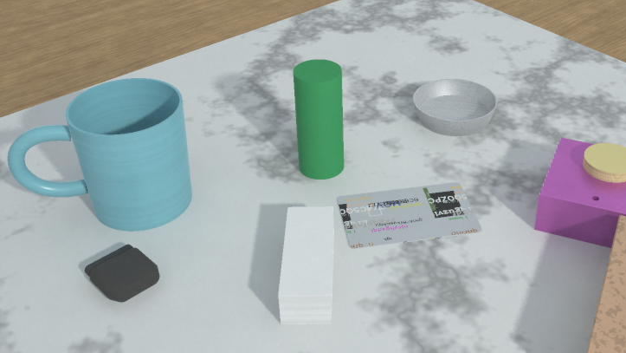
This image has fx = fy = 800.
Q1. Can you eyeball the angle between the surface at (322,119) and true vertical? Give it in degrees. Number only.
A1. 0

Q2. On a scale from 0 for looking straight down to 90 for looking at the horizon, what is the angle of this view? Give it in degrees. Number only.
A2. 54

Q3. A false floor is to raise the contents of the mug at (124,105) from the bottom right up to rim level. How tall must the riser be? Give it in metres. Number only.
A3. 0.070

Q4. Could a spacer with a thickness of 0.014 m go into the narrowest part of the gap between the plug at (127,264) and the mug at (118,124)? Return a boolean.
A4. True

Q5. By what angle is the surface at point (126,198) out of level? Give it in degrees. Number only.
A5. 87

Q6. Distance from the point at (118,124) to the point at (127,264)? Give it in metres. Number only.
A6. 0.112

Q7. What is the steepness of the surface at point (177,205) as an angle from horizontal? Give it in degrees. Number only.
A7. 87

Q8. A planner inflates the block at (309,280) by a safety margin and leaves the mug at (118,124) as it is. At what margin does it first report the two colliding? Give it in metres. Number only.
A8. 0.075

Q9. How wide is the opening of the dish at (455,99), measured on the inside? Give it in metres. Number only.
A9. 0.062

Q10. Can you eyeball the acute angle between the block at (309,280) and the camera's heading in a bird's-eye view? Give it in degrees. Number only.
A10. 4

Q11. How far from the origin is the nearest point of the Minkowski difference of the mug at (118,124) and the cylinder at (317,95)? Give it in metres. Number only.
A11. 0.073

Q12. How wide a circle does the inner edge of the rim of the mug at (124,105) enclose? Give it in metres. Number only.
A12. 0.067

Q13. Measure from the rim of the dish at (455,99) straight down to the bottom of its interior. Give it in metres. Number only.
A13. 0.012

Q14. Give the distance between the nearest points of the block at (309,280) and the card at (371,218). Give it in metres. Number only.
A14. 0.008

